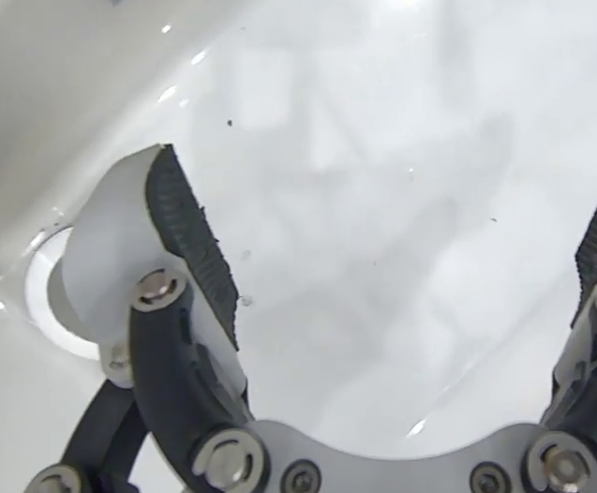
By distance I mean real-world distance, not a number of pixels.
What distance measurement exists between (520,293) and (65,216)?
17.4 cm

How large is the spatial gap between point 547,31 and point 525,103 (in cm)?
3.0

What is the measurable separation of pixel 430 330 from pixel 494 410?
5.4 centimetres

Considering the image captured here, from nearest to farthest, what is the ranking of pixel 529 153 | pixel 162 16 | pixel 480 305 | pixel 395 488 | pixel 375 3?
pixel 395 488 → pixel 162 16 → pixel 375 3 → pixel 529 153 → pixel 480 305

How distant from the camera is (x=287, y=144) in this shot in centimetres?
15.8

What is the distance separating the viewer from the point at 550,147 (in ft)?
0.54

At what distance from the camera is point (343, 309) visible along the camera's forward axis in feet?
0.59

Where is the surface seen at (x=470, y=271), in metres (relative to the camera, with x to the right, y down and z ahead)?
(0.070, 0.011, 0.179)

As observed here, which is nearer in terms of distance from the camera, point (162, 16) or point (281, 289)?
point (162, 16)

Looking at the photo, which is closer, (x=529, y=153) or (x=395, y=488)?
(x=395, y=488)

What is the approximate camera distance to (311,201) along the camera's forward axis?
6.51 inches

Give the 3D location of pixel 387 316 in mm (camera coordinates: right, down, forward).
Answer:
(35, 28, 183)

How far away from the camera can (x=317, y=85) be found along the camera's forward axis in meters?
0.15

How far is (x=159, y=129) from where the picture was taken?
0.15 m

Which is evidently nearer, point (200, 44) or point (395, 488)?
point (395, 488)

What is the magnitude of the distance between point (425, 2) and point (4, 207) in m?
0.15

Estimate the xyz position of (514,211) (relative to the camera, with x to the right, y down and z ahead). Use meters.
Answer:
(0.088, -0.013, 0.172)

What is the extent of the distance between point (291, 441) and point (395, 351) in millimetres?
127

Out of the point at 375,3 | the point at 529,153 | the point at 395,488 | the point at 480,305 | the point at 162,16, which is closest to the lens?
the point at 395,488

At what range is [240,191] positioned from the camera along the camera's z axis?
16.3 cm

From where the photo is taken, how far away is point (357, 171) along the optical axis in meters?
0.16

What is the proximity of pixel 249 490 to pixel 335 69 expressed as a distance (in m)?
0.13

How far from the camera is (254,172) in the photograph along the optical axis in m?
0.16
